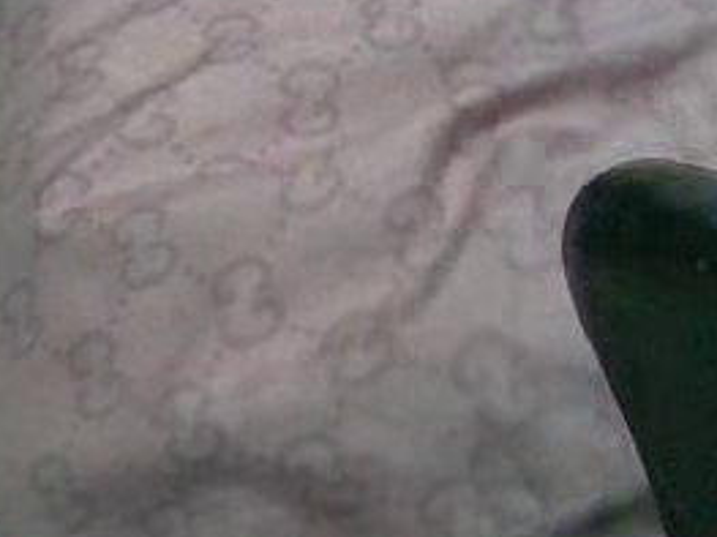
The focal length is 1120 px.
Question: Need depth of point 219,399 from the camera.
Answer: about 19 cm

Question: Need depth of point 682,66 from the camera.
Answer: about 22 cm

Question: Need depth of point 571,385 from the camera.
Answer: about 20 cm

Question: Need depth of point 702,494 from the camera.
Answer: about 9 cm

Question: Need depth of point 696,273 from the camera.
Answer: about 9 cm

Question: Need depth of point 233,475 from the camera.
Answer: about 19 cm

